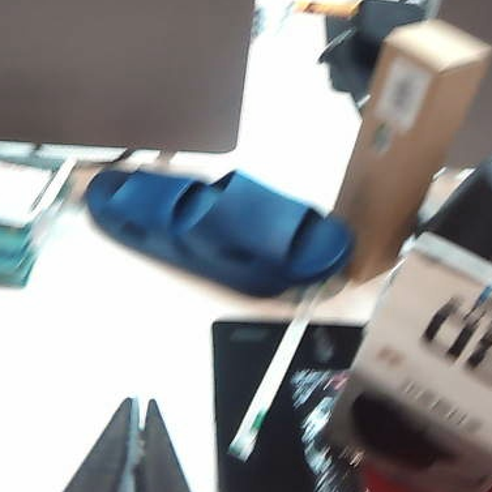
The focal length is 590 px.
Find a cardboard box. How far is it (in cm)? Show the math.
Pixel: (410, 144)
Edge pixels: (359, 134), (436, 170)
Size in the image = √((436 − 359)² + (170 − 134)²) = 85 px
Actual size ≈ 8.7 cm
Distance from the camera = focal length × actual size ÷ size in the image = 590 × 8.7 ÷ 85 = 60.4 cm
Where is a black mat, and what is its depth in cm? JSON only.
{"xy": [279, 405], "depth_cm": 56.4}
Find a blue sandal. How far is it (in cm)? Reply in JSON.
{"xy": [213, 231], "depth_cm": 63.3}
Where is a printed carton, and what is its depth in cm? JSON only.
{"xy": [469, 373], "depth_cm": 39.3}
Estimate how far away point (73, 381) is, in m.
0.576
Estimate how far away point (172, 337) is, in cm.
62.1
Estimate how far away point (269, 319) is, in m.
0.642
